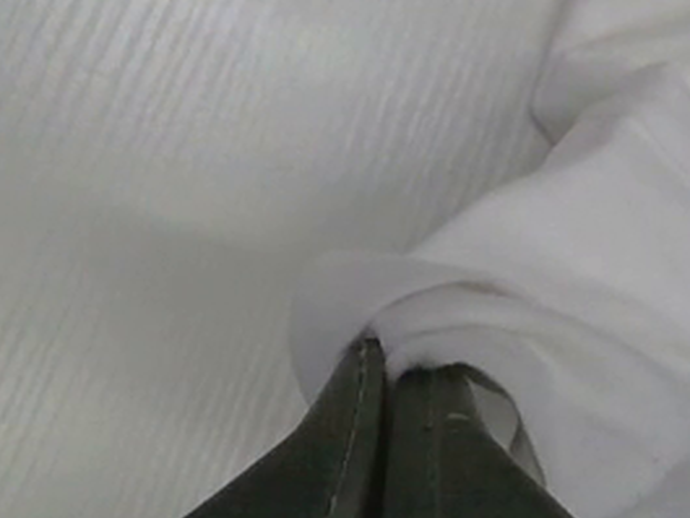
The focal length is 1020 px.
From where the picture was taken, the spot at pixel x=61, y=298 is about 0.251 metres away.
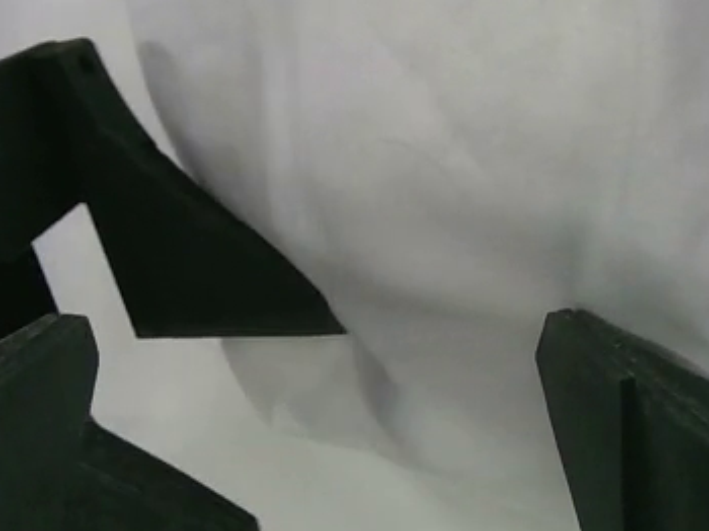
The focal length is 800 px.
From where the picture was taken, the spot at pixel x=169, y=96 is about 0.248 metres away.
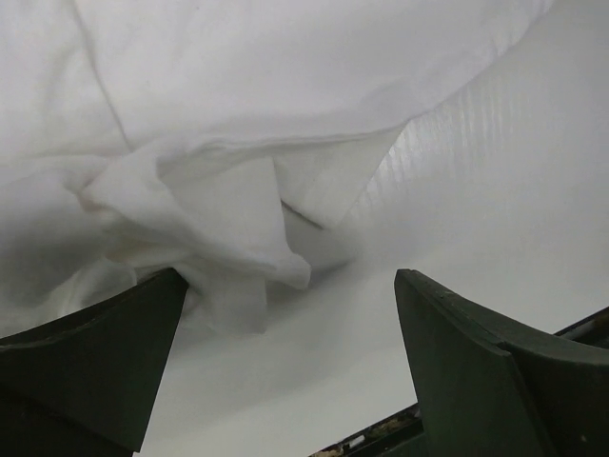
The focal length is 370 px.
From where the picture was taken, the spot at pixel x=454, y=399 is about 0.098 metres away.
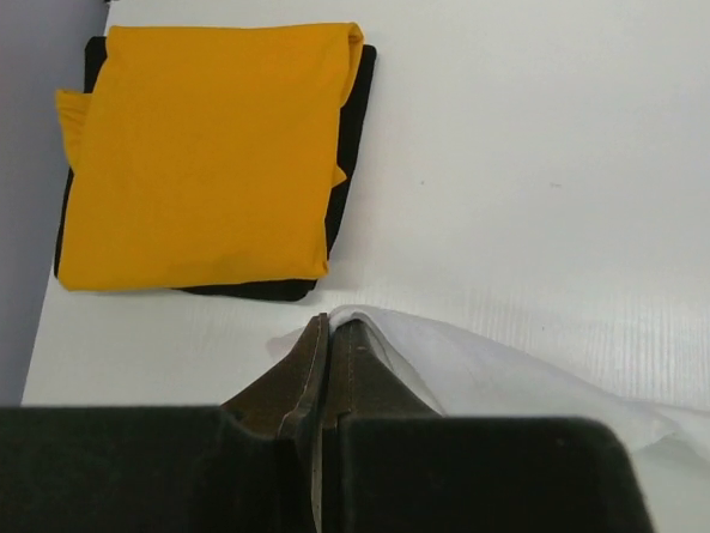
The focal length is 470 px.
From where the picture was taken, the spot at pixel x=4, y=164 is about 0.425 metres away.
